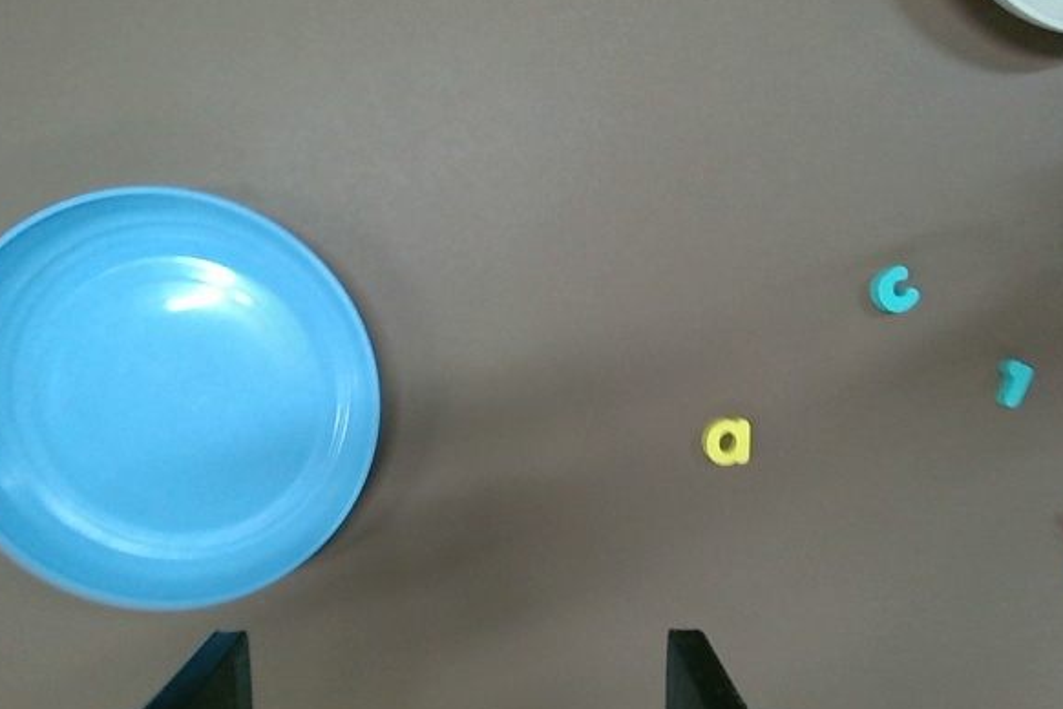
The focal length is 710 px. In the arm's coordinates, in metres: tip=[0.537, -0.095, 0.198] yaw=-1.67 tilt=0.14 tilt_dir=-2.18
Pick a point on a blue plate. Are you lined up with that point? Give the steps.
Blue plate: pixel (156, 391)
Going straight down, the gripper lands at: (437, 436)
Offset right in the picture ≈ -0.136 m
Offset up in the picture ≈ 0.030 m
Picture right, in the arm's axes = (cos(yaw), sin(yaw)) = (cos(-1.67), sin(-1.67)) = (-0.099, -0.995)
Picture up, in the arm's axes = (-sin(yaw), cos(yaw)) = (0.995, -0.099)
Move = offset right × picture right + offset up × picture up = -0.136 × (-0.099, -0.995) + 0.030 × (0.995, -0.099) = (0.043, 0.132) m
New position = tip + move = (0.537, -0.095) + (0.043, 0.132) = (0.580, 0.037) m
Distance to move = √(0.043² + 0.132²) = 0.139 m
Lined up (within 0.02 m)? 0.139 ≥ 0.02, so no
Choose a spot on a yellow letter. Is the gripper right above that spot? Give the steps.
Yellow letter: pixel (727, 433)
Going straight down, the gripper lands at: (437, 436)
Offset right in the picture ≈ 0.159 m
Offset up in the picture ≈ -0.006 m
Picture right, in the arm's axes = (cos(yaw), sin(yaw)) = (cos(-1.67), sin(-1.67)) = (-0.099, -0.995)
Picture up, in the arm's axes = (-sin(yaw), cos(yaw)) = (0.995, -0.099)
Move = offset right × picture right + offset up × picture up = 0.159 × (-0.099, -0.995) + (-0.006) × (0.995, -0.099) = (-0.022, -0.158) m
New position = tip + move = (0.537, -0.095) + (-0.022, -0.158) = (0.515, -0.253) m
Distance to move = √((-0.022)² + (-0.158)²) = 0.160 m
Lined up (within 0.02 m)? 0.160 ≥ 0.02, so no
